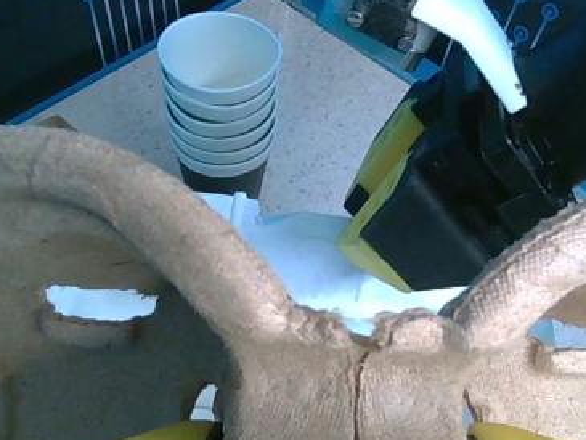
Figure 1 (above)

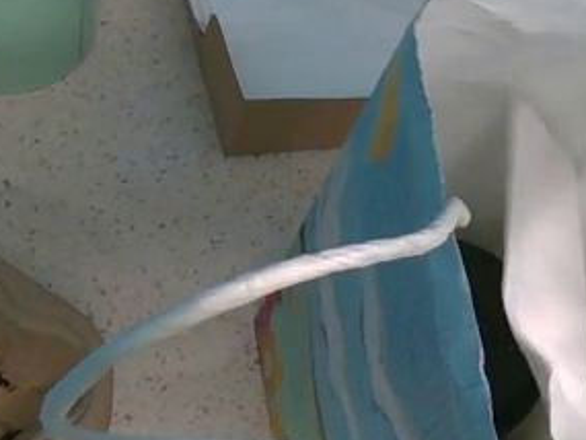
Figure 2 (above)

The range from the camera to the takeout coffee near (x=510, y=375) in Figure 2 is 30.1 centimetres.
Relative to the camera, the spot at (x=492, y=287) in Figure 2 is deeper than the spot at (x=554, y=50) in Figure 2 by 7.6 centimetres.
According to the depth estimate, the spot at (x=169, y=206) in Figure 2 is 45.3 centimetres from the camera.
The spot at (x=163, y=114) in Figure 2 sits 47.9 centimetres from the camera.
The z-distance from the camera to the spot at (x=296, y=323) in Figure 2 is 34.0 centimetres.
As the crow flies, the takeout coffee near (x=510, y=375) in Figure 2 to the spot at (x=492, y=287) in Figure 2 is 3.8 centimetres.
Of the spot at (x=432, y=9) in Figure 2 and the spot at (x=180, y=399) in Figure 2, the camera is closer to the spot at (x=432, y=9) in Figure 2.
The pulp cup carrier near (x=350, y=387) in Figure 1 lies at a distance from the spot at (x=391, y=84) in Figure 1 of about 69.8 centimetres.
